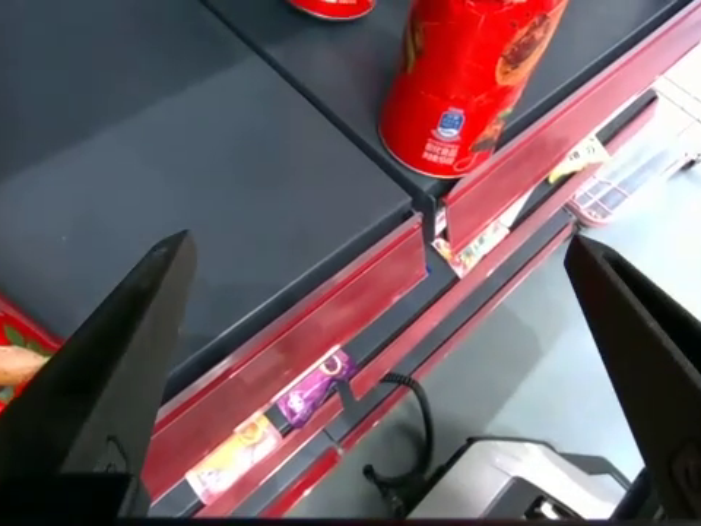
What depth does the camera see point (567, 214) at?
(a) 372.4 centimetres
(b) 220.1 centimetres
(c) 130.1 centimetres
(c) 130.1 centimetres
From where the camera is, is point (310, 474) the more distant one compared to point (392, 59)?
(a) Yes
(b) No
(a) Yes
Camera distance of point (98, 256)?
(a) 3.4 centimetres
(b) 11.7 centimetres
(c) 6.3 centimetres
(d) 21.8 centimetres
(d) 21.8 centimetres
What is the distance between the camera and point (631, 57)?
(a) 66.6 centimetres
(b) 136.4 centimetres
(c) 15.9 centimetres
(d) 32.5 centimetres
(d) 32.5 centimetres
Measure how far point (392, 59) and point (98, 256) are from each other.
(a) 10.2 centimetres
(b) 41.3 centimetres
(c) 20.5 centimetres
(c) 20.5 centimetres
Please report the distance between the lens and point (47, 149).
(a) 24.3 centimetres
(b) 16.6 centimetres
(a) 24.3 centimetres
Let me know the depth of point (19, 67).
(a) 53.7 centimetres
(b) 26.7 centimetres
(b) 26.7 centimetres
